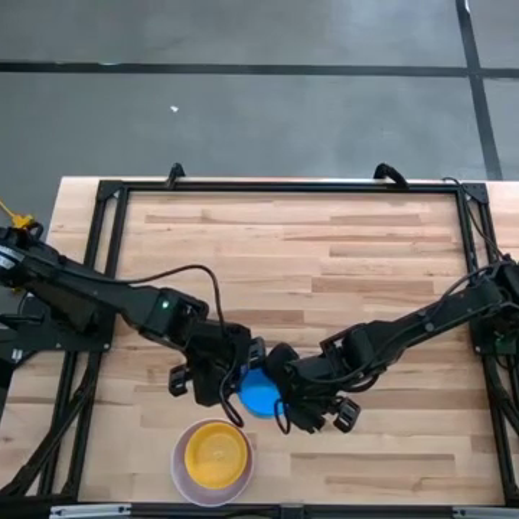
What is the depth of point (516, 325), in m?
0.886
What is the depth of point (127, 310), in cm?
65.5
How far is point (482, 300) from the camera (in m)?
0.638
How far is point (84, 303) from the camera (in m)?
0.895
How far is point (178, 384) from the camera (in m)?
0.787
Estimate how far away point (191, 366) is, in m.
0.749
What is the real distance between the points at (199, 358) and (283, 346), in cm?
15.0
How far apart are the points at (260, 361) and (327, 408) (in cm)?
14.8
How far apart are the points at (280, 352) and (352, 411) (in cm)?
16.1
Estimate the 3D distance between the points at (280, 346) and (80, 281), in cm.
34.2
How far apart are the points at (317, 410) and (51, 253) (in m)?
0.466
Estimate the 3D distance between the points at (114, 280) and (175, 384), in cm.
23.1
